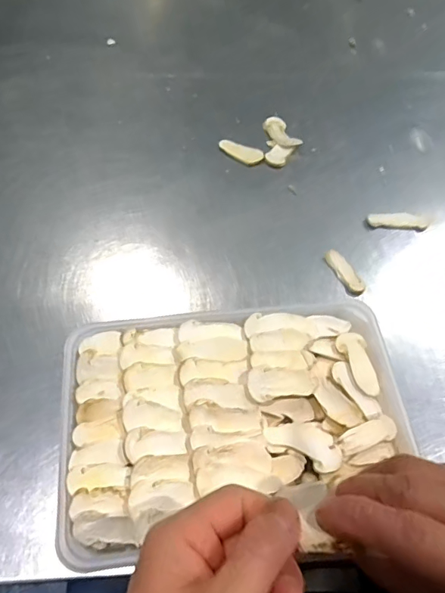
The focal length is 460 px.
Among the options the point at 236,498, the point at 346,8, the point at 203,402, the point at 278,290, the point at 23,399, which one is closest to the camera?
the point at 236,498

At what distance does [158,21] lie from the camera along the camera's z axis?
1.952 ft

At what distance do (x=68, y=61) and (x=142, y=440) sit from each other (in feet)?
1.519

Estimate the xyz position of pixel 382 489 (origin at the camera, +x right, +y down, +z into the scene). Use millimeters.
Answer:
(72, 87, 206)

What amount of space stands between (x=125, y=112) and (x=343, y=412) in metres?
0.384

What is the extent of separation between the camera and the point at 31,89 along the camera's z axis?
0.509 m

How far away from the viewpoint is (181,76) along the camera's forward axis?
0.541m

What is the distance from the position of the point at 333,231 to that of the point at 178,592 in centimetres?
32.6

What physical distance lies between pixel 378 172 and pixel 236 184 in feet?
0.481

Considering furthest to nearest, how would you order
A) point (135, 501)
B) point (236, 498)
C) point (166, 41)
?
point (166, 41) → point (135, 501) → point (236, 498)

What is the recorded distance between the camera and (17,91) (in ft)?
1.668

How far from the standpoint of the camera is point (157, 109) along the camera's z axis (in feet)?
1.655

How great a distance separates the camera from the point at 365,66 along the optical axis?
562 mm

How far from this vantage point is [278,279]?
0.403 meters

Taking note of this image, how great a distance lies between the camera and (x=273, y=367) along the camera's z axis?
1.053 ft

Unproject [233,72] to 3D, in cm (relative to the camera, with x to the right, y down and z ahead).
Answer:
(1.3, -26.8, 54.9)

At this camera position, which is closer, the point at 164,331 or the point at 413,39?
the point at 164,331

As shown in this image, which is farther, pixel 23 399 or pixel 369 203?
pixel 369 203

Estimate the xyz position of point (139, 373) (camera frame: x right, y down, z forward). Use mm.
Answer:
(-57, 53, 317)

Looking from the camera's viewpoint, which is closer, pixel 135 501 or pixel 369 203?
pixel 135 501

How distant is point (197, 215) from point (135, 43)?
0.915 ft

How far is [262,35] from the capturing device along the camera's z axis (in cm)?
58.6

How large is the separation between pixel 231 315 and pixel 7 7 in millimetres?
563
